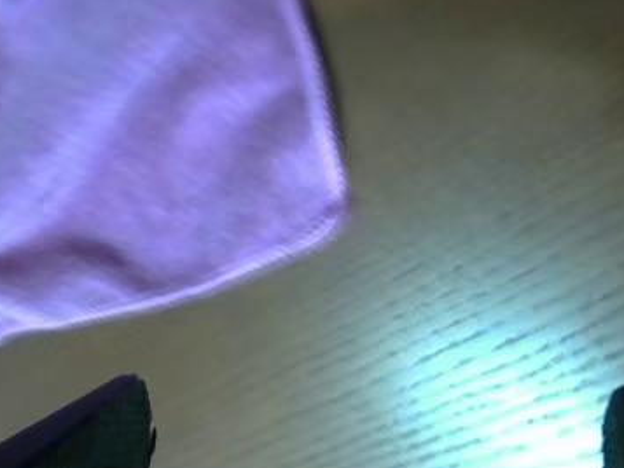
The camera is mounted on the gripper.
From the viewpoint of this photo, point (201,229) is 188mm away.
The Euclidean distance from point (48,180) to point (469,234) measures 136mm.
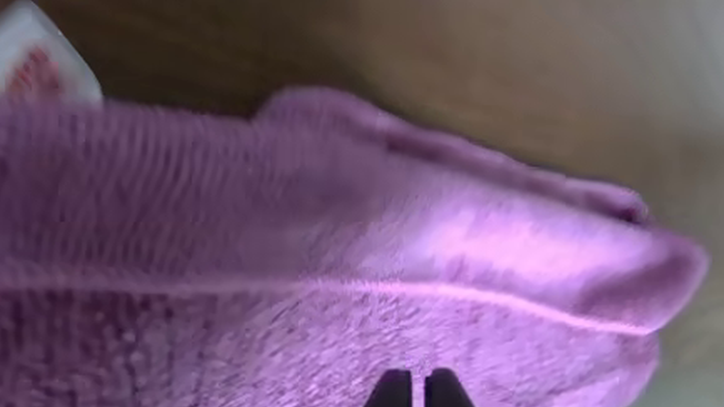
From the viewpoint of this photo, point (174,34) is 119mm away.
The Euclidean distance from point (648,185) to point (723,317) measures 275mm.
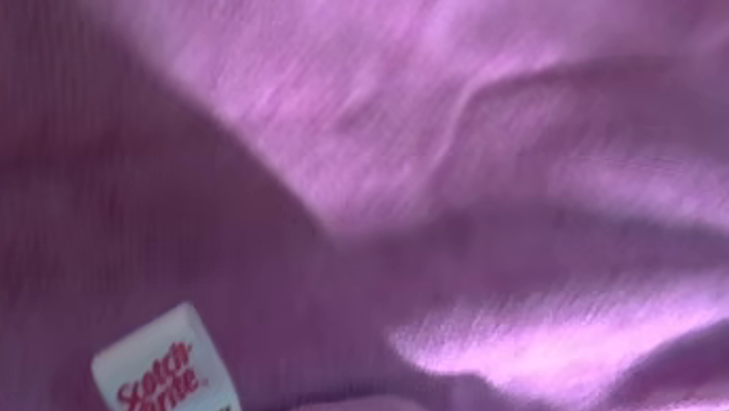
From the viewpoint of this photo, point (74,74) is 120mm away.
The Euclidean distance from point (399,281) to point (241,222) measures 49mm.
